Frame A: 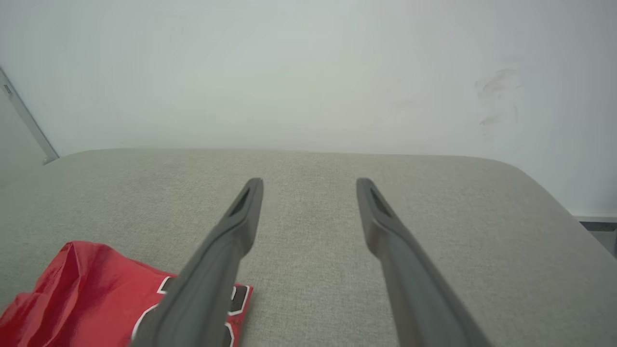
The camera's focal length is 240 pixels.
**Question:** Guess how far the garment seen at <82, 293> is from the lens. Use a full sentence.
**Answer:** The camera is separated from the garment seen at <82, 293> by 20.5 centimeters.

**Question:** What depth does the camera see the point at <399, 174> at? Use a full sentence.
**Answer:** The point at <399, 174> sits 42.4 centimeters from the camera.

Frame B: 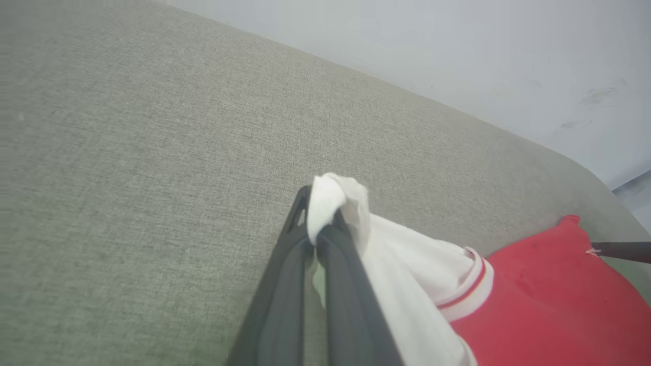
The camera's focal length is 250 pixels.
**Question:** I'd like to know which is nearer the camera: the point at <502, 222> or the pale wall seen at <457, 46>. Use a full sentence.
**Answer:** Checking the point at <502, 222> against the pale wall seen at <457, 46>, the one with less depth is the point at <502, 222>.

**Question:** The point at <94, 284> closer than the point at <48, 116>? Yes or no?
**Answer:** Yes.

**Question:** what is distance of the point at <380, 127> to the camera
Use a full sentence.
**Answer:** The depth at the point at <380, 127> is 27.3 centimeters.

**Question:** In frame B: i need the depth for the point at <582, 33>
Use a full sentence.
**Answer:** Along the camera's viewing axis, the point at <582, 33> is 49.5 centimeters out.

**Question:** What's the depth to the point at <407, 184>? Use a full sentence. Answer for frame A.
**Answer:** The image puts the point at <407, 184> at a depth of 39.6 centimeters.

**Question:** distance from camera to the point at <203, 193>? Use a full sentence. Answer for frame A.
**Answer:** Seen from the camera, the point at <203, 193> lies at a depth of 39.2 centimeters.

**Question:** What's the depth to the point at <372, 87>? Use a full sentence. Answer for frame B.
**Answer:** The point at <372, 87> lies at roughly 34.1 centimeters from the camera.

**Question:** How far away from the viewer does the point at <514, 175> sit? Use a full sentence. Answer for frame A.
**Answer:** The point at <514, 175> is at a depth of 42.1 centimeters.

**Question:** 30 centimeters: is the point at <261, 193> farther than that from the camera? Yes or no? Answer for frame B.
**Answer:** No.

